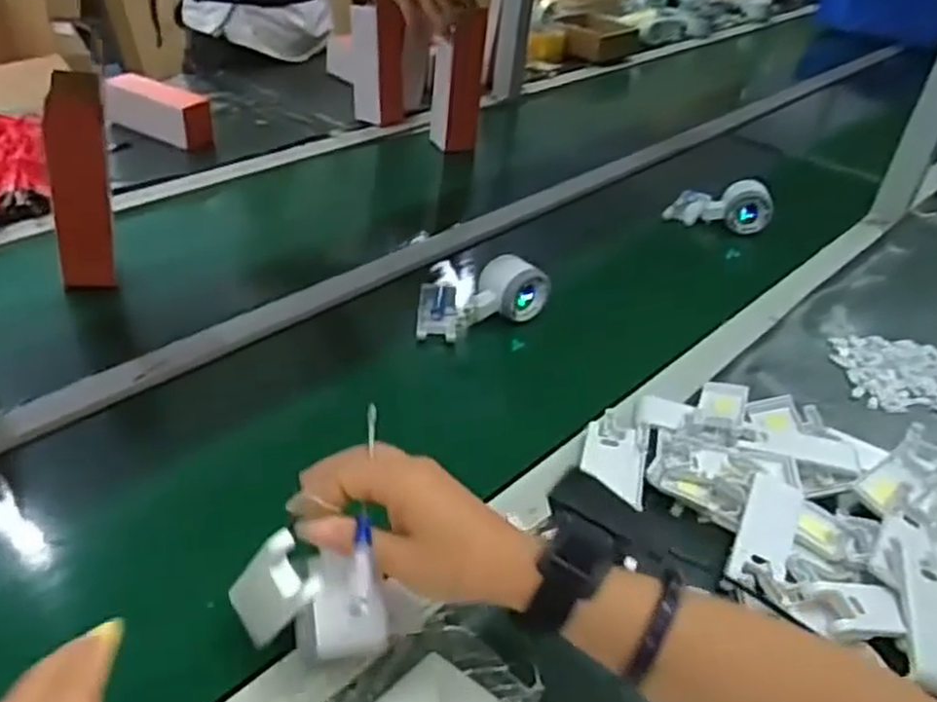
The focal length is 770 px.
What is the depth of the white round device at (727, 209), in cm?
104.9
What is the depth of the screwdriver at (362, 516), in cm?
43.4
